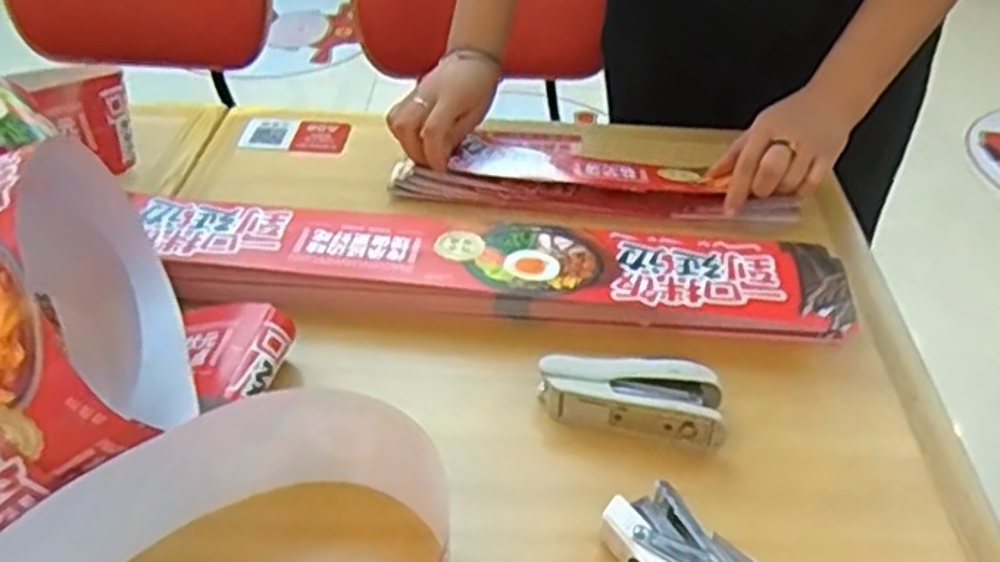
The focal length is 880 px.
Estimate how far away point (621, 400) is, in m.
0.552
